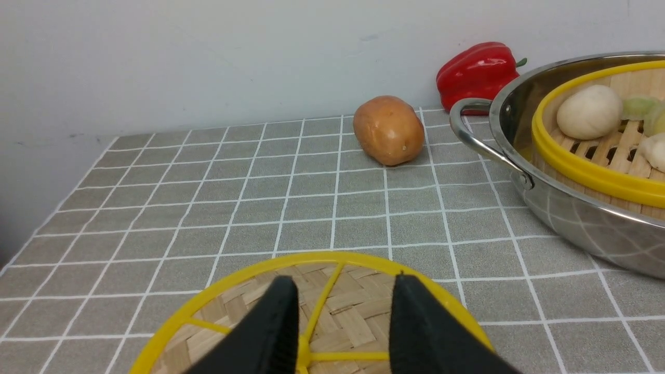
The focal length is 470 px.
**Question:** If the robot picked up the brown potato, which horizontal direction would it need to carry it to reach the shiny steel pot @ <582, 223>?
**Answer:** right

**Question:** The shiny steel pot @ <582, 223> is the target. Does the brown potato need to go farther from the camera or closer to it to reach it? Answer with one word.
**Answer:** closer

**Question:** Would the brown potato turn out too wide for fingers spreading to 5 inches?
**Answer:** no

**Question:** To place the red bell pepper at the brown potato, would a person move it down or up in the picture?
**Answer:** down

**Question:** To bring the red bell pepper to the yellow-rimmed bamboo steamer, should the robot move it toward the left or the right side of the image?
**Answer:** right

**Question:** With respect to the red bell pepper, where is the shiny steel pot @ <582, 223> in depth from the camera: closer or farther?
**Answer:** closer

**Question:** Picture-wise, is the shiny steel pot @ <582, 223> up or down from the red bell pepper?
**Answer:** down

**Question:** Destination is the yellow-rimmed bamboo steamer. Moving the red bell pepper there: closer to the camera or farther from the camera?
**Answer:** closer

